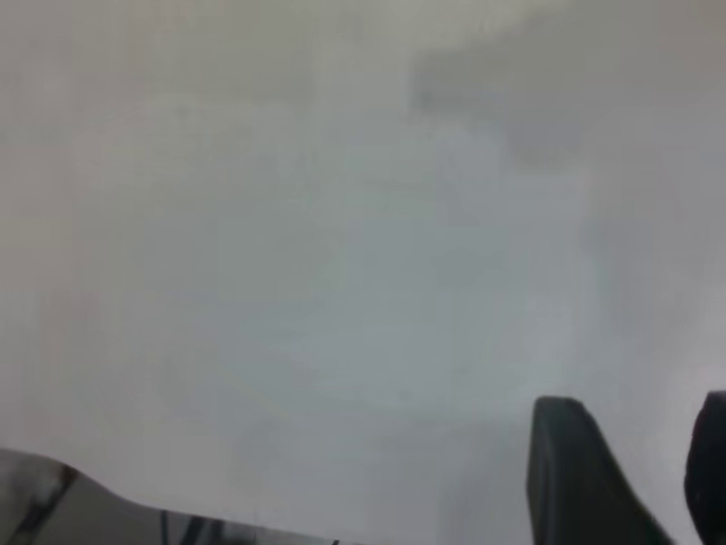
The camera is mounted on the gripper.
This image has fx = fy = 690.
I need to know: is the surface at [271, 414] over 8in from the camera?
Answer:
yes
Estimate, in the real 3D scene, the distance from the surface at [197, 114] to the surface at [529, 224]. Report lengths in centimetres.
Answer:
14.4cm
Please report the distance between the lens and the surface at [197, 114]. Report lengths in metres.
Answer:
0.283m
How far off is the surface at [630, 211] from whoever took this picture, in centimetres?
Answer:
28.3cm
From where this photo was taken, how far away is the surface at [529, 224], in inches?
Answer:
11.4in
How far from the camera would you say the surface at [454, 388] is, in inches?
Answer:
13.2in
